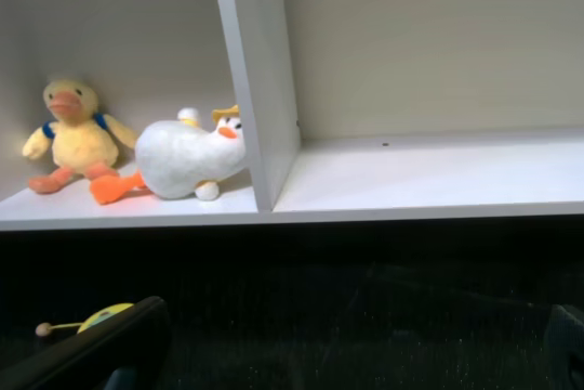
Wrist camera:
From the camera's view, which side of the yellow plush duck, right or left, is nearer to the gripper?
right
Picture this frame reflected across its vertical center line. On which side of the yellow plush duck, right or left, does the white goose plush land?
left
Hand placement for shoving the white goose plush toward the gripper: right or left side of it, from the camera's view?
left
